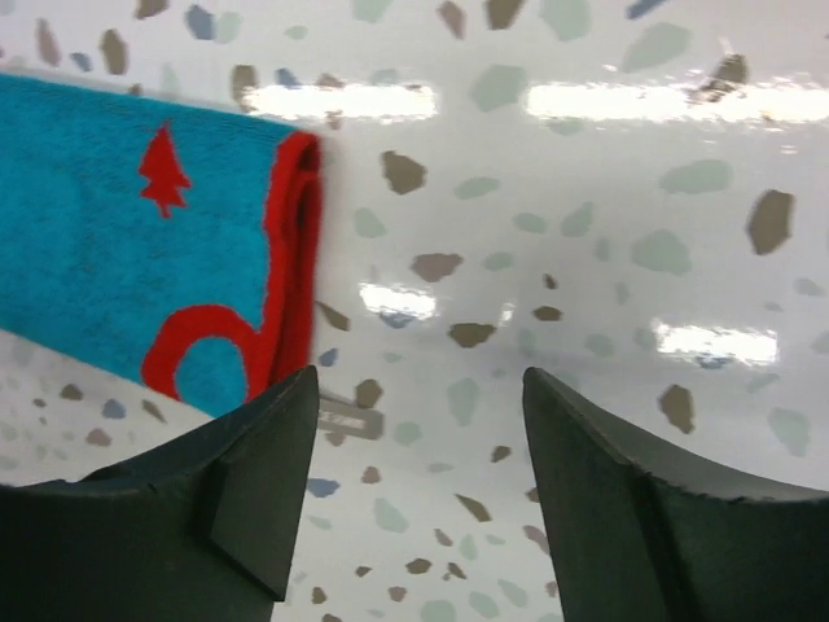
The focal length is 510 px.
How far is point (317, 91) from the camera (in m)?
0.201
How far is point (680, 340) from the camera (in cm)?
18.2
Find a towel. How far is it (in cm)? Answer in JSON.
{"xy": [159, 220], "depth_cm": 22.5}
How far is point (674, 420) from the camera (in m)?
0.190
